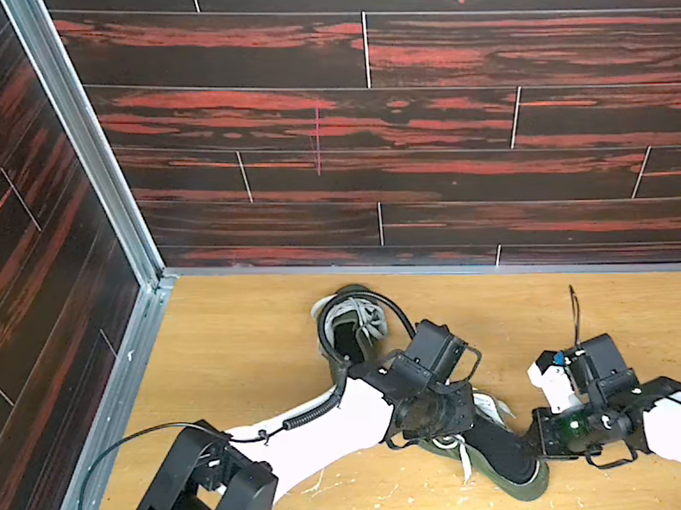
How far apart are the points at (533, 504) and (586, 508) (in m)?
0.078
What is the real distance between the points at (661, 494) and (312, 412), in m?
0.610
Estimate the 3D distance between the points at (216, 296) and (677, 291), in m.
0.876
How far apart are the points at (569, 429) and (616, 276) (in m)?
0.526
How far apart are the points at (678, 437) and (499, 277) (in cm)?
66.7
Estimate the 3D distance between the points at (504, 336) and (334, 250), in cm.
36.7
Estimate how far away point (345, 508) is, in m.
0.927
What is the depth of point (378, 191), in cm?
110.7
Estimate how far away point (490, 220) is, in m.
1.163
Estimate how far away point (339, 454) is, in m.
0.603
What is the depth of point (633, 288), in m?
1.210
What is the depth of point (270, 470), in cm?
50.3
